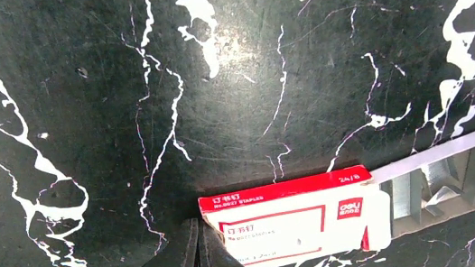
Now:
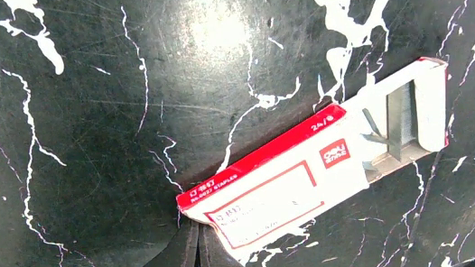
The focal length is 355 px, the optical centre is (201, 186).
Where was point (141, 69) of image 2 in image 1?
[281, 80]
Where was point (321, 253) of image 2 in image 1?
out of view
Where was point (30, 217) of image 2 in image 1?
[144, 205]
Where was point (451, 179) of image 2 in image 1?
out of view
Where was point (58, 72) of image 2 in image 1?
[211, 76]
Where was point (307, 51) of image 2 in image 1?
[424, 80]
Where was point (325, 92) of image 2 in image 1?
[430, 118]
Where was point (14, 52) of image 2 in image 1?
[181, 55]
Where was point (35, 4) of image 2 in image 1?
[212, 16]
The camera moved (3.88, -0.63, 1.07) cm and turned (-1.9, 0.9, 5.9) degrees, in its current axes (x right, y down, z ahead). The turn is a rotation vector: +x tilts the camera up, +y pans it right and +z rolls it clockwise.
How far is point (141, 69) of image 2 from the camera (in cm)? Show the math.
Match in image 1: (281, 80)
Lens distortion: small
With the camera's turn undone = (281, 80) rotated by (1.9, -0.9, -5.9) degrees = (264, 60)
Parallax in x = 264 - 141 = 123 px
Pixels from centre = 264 - 201 = 63 px
Depth = (focal length · move right - pixels from centre · move ahead) / parallax = (355 · 3.88 - 63 · 1.07) / 123 = (1377.4 - 67.41) / 123 = 1309.99 / 123 = 10.7 cm
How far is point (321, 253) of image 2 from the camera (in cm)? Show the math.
Match in image 1: out of view, so can't triangulate
Depth by eye ≈ 18.2 cm
